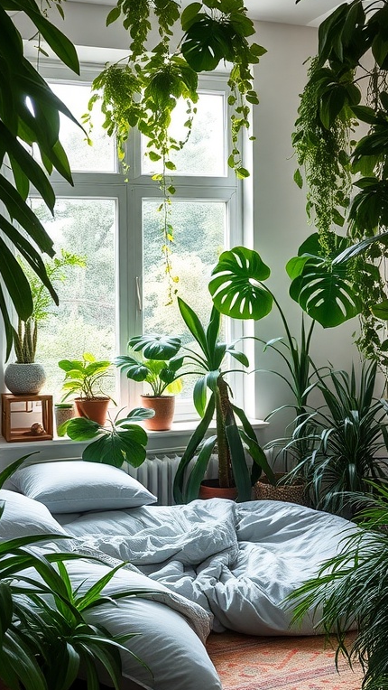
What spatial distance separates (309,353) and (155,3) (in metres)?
2.32

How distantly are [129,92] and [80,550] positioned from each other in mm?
1829

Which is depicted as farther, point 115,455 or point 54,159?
point 115,455

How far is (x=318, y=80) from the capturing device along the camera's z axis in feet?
7.64

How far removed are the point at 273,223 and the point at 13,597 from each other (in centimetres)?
300

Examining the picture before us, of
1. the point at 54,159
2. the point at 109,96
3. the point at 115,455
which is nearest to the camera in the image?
the point at 54,159

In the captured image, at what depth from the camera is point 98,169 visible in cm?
454

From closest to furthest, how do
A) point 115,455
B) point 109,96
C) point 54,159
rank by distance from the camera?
point 54,159
point 109,96
point 115,455

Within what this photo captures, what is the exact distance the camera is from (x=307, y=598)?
2136mm

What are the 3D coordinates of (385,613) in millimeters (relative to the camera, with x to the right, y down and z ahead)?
(447, 625, 1944)

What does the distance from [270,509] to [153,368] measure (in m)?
1.01

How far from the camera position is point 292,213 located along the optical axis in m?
4.74

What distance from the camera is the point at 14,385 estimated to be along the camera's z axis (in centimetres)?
405

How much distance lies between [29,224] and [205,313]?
3.64 metres

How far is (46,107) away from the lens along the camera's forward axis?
111cm

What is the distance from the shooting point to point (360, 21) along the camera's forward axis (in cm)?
203

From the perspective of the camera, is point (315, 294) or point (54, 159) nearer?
point (54, 159)

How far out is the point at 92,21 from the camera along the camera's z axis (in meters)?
4.22

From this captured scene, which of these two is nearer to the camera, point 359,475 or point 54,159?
point 54,159

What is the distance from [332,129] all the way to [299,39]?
1833 mm

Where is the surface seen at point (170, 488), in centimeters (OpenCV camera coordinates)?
(-13, 76, 442)

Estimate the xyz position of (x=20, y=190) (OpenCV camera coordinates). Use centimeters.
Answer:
(-28, -25, 131)

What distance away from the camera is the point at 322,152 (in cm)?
319
